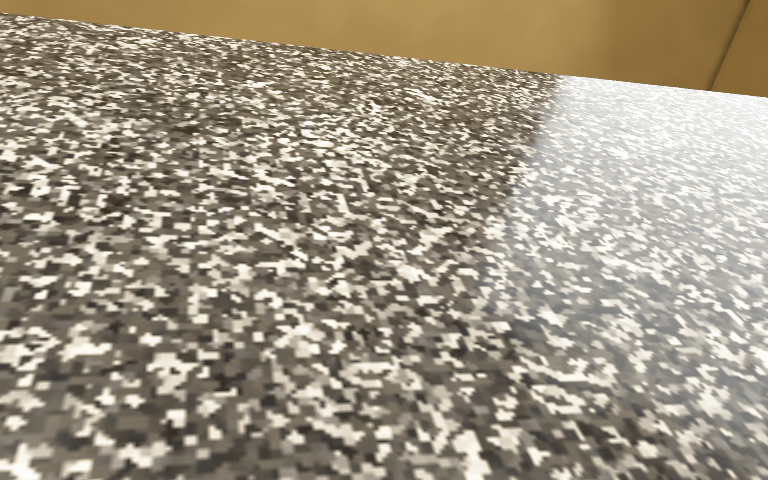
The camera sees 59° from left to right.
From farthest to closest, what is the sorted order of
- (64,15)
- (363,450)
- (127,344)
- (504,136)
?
(64,15)
(504,136)
(127,344)
(363,450)

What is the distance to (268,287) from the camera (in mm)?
259

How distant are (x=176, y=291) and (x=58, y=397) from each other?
61 millimetres

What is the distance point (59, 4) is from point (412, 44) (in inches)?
52.91

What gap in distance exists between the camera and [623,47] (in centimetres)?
302.7

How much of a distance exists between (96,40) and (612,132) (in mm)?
375

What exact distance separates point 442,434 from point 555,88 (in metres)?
0.426

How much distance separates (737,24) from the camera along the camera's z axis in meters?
3.093

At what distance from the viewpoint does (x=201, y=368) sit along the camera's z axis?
0.709 ft

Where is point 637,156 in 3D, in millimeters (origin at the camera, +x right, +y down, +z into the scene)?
(174, -57, 460)

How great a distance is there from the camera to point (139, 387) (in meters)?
0.205

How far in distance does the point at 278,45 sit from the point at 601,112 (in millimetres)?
262

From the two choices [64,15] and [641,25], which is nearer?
[64,15]

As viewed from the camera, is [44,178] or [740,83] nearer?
[44,178]

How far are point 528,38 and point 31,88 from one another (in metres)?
2.766

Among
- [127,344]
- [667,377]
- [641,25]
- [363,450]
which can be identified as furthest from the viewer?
[641,25]

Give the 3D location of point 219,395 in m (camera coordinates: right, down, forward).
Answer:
(-0.051, 0.048, 0.208)

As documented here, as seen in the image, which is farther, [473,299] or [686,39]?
[686,39]

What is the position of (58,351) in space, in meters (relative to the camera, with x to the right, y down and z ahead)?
(-0.102, 0.035, 0.212)

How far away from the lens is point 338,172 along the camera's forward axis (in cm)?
35.7

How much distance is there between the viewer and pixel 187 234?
28.1 centimetres

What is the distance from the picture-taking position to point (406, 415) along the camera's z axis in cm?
21.4

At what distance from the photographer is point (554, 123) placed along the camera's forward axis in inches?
19.29
